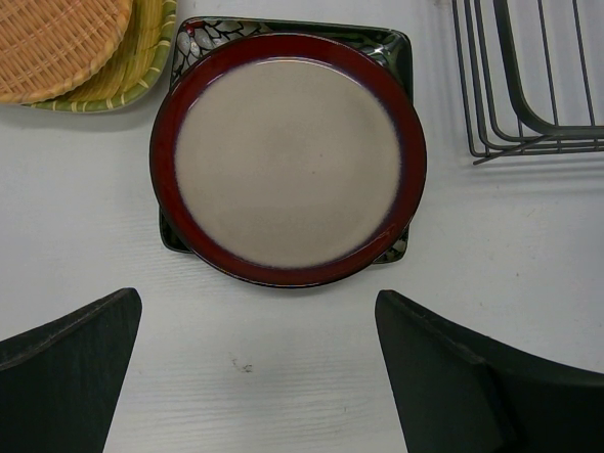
Lateral offset, tool tip to the dark square plate near x=389, y=47? -> Estimate: 9.8 cm to the right.
Teleop check — nudging the hand 20 cm forward, would it still be short of the dark square plate near x=389, y=47? Yes or no? -> yes
From the tips of the fingers, how far forward along the approach axis is the red-rimmed cream plate near x=288, y=160? -> I'd say 16.7 cm.
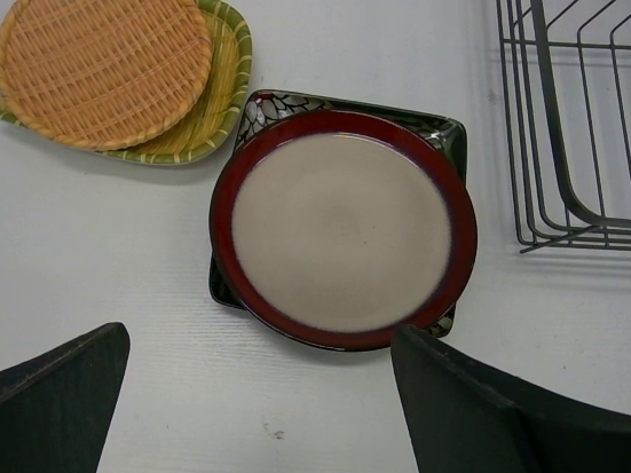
Lateral offset, tool tip to the red-rimmed cream plate near x=344, y=229? -> Estimate: 5.8 cm to the right.
Teleop check — nudging the hand 20 cm forward, would it still be short of the dish rack near x=578, y=127? Yes or no? -> yes
From the tips of the fingers, how far forward along the approach axis is the yellow-green plate near x=225, y=103? -> I'd say 27.4 cm.
